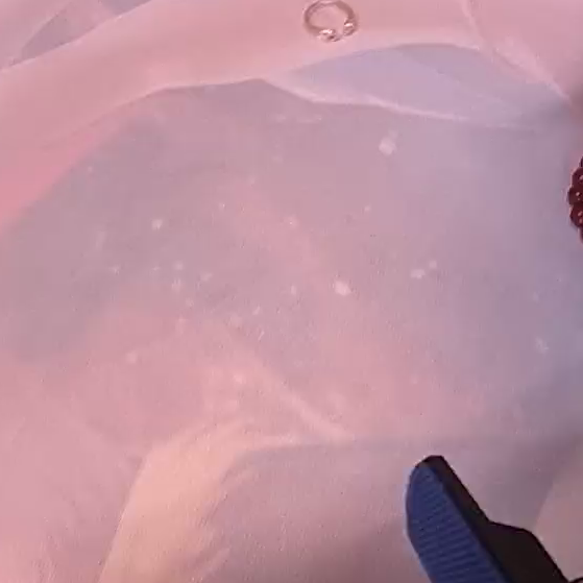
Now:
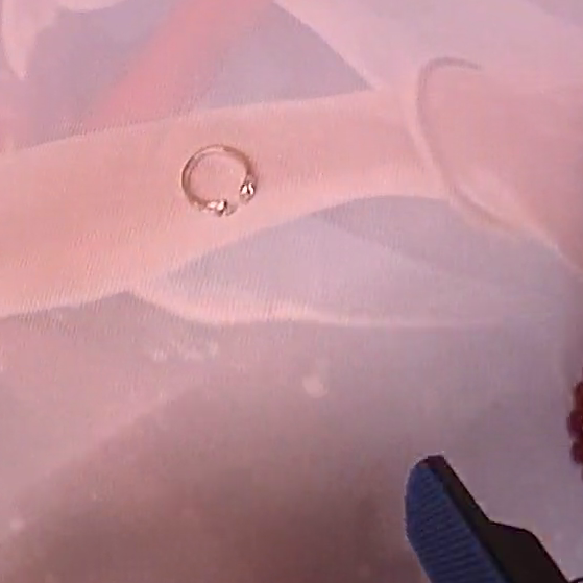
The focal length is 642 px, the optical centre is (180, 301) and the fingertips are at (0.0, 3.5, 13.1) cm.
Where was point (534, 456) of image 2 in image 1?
[542, 215]
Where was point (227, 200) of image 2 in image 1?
[334, 31]
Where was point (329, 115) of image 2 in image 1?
out of view
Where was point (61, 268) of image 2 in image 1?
[213, 62]
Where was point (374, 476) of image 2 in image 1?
[425, 210]
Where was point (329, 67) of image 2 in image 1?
out of view
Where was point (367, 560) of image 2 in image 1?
[421, 265]
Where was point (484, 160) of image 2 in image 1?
[513, 33]
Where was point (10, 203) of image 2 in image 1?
[178, 22]
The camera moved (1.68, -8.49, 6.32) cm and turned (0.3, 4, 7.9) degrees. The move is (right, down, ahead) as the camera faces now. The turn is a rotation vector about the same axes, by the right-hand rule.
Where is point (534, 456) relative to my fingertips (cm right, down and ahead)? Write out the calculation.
Match in image 1: (542, 215)
Lens distortion: too large to triangulate
Depth ≈ 14.3 cm
Right of the camera ≈ 9.1 cm
Down from the camera ≈ 4.0 cm
From the fingertips = (right, down, depth) − fingertips = (9.1, 4.0, 14.3) − (0.0, 3.5, 13.1) = (9.1, 0.5, 1.2) cm
Between the fingers? no
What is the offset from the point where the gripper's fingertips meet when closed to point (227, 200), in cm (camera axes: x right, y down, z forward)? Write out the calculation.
Match in image 1: (334, 31)
Lens distortion: too large to triangulate
Depth ≈ 17.8 cm
Right of the camera = (x − centre x) × depth ÷ focal length = (227 − 180) × 17.8 ÷ 642 = 1.3 cm
Down from the camera = (y − centre y) × depth ÷ focal length = (200 − 301) × 17.8 ÷ 642 = -2.8 cm
From the fingertips = (right, down, depth) − fingertips = (1.3, -2.8, 17.8) − (0.0, 3.5, 13.1) = (1.3, -6.3, 4.7) cm
Between the fingers? no
